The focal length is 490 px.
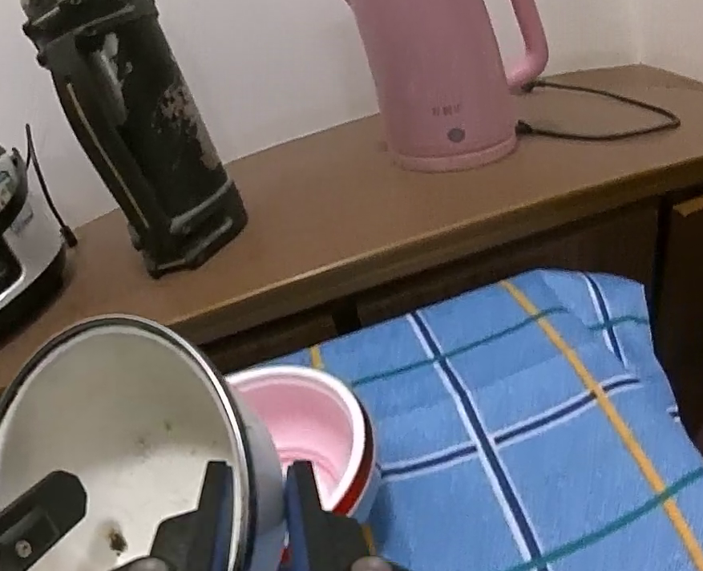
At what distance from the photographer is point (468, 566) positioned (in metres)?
0.204

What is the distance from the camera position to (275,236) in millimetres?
438

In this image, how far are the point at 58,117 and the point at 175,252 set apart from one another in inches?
15.30

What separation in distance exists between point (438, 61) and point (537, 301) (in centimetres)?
23.6

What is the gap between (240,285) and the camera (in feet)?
1.248

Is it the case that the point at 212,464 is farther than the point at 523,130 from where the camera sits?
No

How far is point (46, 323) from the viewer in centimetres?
42.7

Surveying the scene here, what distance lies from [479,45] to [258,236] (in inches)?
11.26

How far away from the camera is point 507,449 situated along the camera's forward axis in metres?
0.256

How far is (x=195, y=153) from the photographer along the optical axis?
414 mm

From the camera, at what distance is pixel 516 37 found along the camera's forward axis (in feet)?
2.285

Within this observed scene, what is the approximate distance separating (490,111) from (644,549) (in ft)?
1.282

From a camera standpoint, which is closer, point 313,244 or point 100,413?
point 100,413

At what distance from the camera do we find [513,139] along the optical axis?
1.567 feet

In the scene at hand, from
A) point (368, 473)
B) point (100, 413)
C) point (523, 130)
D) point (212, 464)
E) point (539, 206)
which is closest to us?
point (212, 464)

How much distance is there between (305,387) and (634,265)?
37.8cm

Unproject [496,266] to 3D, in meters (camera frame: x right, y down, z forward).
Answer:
(0.123, -0.018, 0.403)

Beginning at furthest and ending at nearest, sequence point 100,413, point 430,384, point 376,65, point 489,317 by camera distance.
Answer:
point 376,65, point 489,317, point 430,384, point 100,413

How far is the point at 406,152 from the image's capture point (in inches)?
19.15

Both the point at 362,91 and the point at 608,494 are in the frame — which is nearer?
the point at 608,494

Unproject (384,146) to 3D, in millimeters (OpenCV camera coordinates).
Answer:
(44, -167, 578)

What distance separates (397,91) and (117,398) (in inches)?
15.94

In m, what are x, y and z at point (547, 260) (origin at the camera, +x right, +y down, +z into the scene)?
(0.174, -0.026, 0.411)
